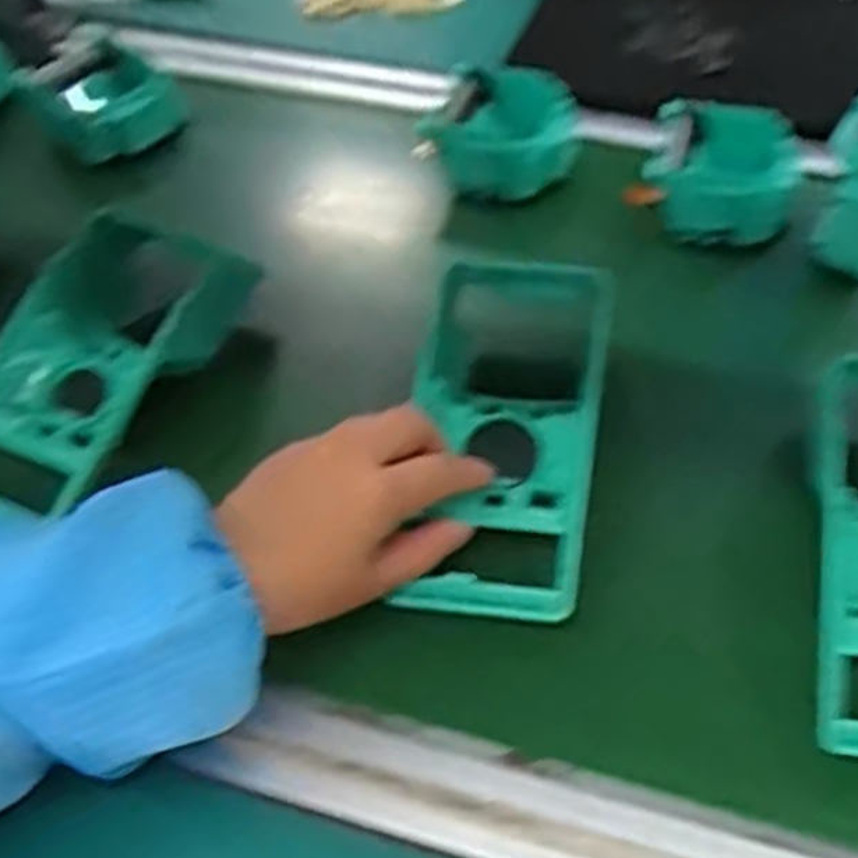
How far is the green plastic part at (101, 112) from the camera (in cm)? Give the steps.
Opposite edges: (44, 130), (176, 83)
Physical size ~ 8.8 cm
Apparent size = sqrt((176 - 44)**2 + (130 - 83)**2) = 140 px
Focal length ~ 1000 px
Distance = focal length * physical size / apparent size = 1000 * 8.8 / 140 = 62.9 cm
